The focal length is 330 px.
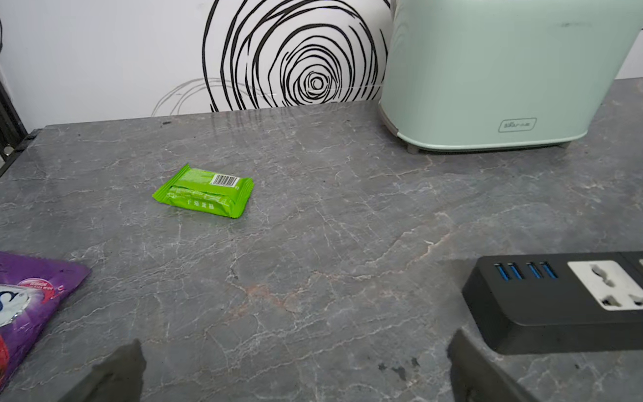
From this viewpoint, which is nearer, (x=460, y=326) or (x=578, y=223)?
(x=460, y=326)

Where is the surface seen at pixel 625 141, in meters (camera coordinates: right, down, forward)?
(0.362, -0.070, 0.426)

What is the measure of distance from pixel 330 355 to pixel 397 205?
5.92 inches

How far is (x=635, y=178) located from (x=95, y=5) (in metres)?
0.631

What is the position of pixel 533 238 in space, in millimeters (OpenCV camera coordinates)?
(177, 28, 300)

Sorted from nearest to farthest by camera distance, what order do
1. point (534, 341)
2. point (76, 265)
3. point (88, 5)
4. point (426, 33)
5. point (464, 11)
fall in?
point (534, 341), point (76, 265), point (464, 11), point (426, 33), point (88, 5)

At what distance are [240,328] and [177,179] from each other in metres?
0.155

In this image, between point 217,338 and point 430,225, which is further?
point 430,225

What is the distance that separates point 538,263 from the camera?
0.786 ft

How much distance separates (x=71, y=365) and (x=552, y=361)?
297 millimetres

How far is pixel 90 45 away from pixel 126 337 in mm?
363

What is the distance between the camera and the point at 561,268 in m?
0.238

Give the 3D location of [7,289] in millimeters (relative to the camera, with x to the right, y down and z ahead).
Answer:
(-214, 56, 210)

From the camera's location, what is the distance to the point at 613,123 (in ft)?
1.510

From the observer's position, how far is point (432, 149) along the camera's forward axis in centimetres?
36.8

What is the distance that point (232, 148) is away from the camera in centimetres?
37.9

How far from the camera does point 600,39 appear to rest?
315 millimetres

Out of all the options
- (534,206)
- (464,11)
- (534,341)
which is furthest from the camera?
(534,206)

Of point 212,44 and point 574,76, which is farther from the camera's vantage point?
point 212,44

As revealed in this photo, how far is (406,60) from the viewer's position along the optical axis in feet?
1.106

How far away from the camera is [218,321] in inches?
8.92

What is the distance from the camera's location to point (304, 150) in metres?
0.382

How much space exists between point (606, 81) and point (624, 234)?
149mm
